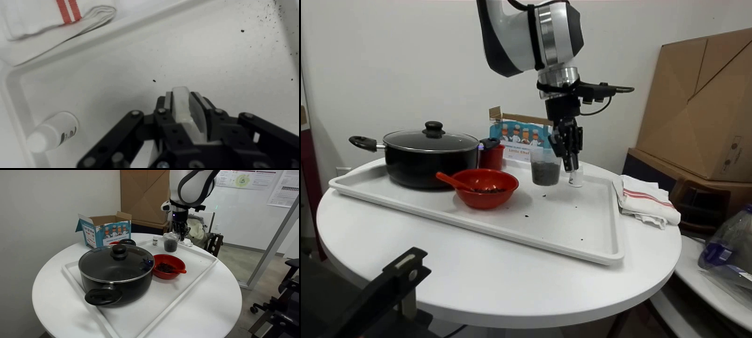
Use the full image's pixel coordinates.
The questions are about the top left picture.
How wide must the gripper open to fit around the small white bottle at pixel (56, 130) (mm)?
40mm
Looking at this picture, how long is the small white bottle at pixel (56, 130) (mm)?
77mm
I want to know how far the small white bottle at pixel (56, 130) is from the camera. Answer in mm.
237mm
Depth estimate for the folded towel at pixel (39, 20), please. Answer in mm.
232mm
